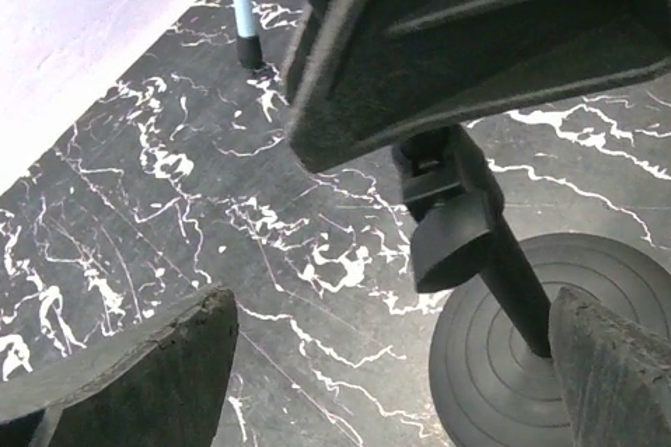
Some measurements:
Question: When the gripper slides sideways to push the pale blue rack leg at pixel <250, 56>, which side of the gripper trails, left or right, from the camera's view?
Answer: right

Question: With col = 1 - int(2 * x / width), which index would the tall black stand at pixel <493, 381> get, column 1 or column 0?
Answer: column 0

